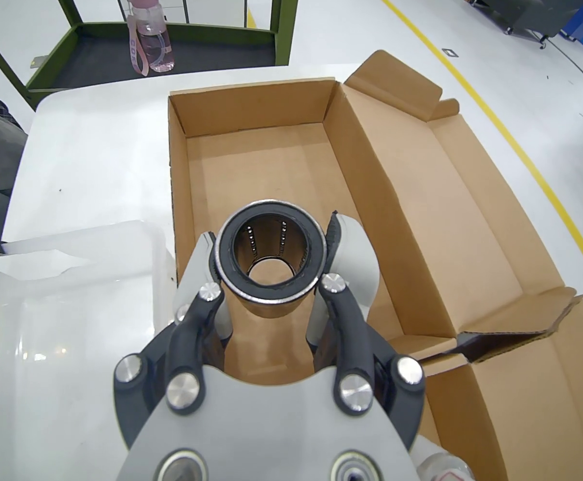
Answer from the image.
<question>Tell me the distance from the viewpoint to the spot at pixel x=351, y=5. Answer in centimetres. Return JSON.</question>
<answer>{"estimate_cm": 177.6}</answer>
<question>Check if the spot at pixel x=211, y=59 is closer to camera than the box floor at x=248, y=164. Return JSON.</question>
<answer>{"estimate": false}</answer>
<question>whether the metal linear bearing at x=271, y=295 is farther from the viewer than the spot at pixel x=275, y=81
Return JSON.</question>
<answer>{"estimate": false}</answer>
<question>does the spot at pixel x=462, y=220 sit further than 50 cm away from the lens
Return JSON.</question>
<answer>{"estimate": false}</answer>
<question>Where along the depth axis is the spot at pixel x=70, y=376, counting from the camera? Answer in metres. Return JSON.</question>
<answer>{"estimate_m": 0.200}</answer>
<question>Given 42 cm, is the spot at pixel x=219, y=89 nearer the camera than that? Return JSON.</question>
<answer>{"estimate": true}</answer>
